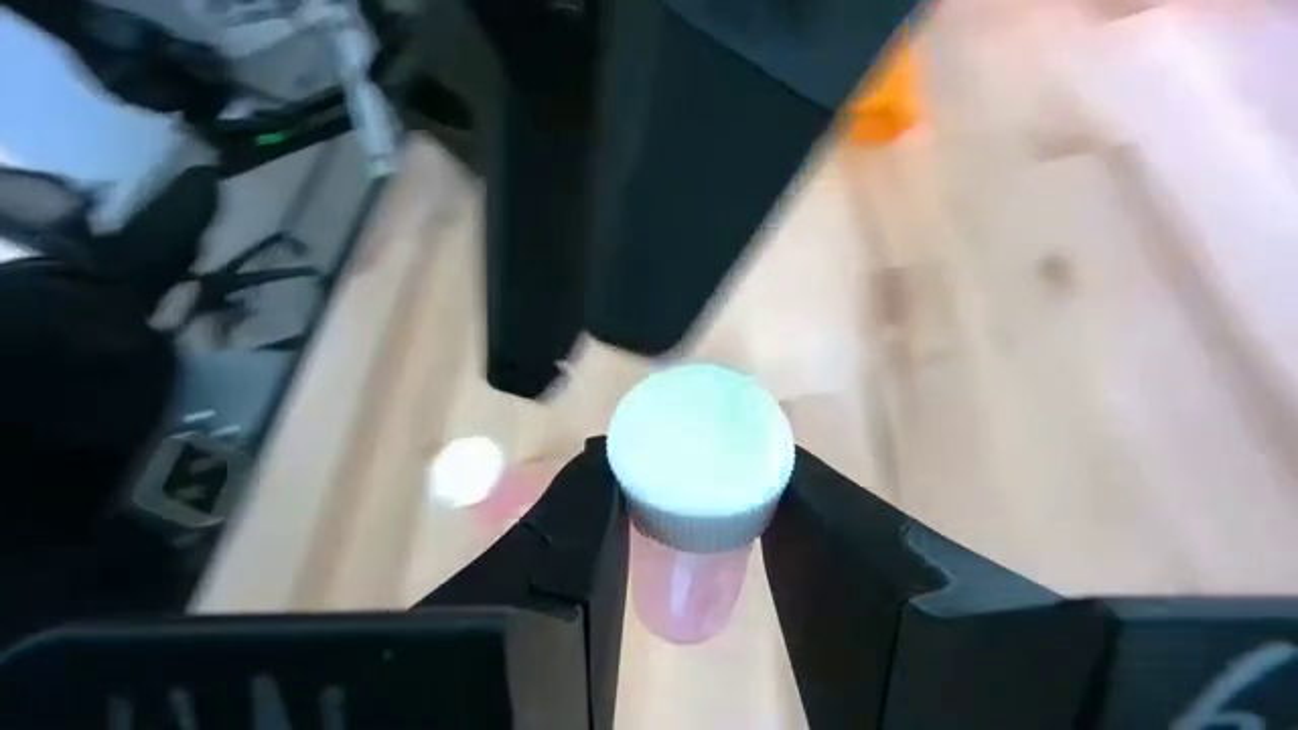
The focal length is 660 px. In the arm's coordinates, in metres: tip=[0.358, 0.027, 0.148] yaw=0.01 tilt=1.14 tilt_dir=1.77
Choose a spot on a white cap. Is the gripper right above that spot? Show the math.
White cap: at (698, 457)
Where the gripper would land: (708, 470)
Offset right in the image ≈ 0.004 m
Offset up in the image ≈ -0.010 m
Image right, in the arm's axes = (cos(yaw), sin(yaw)) = (cos(0.01), sin(0.01)) = (1.000, 0.010)
Image up, in the arm's axes = (-sin(yaw), cos(yaw)) = (-0.010, 1.000)
Move = offset right · image right + offset up · image up = 0.004 · (1.000, 0.010) + (-0.010) · (-0.010, 1.000) = (0.004, -0.010) m
Goal = tip + move = (0.358, 0.027) + (0.004, -0.010) = (0.362, 0.017) m
Length of the move = √(0.004² + (-0.010)²) = 0.011 m
Lined up (within 0.02 m)? 0.011 < 0.02, so yes
